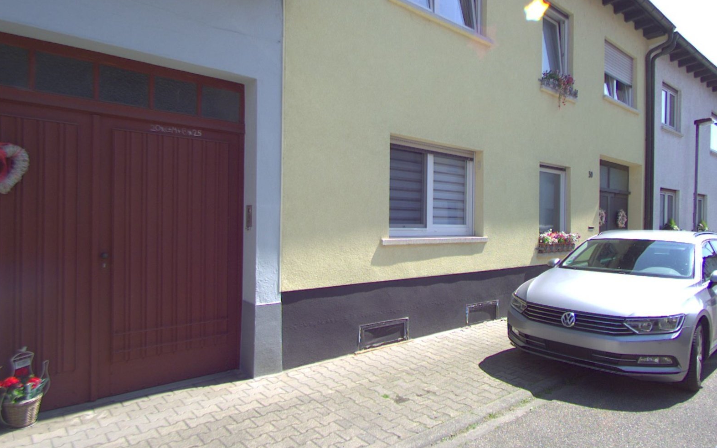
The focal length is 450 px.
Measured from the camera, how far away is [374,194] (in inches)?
212

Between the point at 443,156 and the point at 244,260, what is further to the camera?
the point at 443,156

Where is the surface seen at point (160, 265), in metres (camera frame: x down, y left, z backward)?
(0.36, 1.79, -4.13)

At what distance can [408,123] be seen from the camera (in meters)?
5.78

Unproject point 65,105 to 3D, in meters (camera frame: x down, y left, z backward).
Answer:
(-0.90, 2.33, -3.65)

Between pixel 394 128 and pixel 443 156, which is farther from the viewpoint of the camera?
pixel 443 156

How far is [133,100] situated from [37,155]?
2.89ft

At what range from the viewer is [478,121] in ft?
22.0

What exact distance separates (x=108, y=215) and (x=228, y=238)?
1.07 meters

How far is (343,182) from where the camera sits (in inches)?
201

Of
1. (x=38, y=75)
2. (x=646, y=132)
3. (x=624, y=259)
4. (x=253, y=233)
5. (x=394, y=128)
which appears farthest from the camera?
(x=646, y=132)

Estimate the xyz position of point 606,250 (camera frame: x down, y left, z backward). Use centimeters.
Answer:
(41, -401, -723)

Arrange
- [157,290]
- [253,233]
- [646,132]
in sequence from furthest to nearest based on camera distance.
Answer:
[646,132], [253,233], [157,290]

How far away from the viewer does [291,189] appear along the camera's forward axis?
4.67 m

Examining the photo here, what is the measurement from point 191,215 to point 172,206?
188mm

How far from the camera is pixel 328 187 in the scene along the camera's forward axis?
4.99m

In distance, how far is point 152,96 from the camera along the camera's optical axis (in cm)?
409

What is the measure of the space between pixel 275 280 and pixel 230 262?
1.61 feet

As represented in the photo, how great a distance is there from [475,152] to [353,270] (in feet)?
9.64

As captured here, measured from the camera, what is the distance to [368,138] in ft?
17.5

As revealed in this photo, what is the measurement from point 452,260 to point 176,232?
369 centimetres

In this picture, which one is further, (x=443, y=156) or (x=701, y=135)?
(x=701, y=135)

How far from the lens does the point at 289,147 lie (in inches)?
183
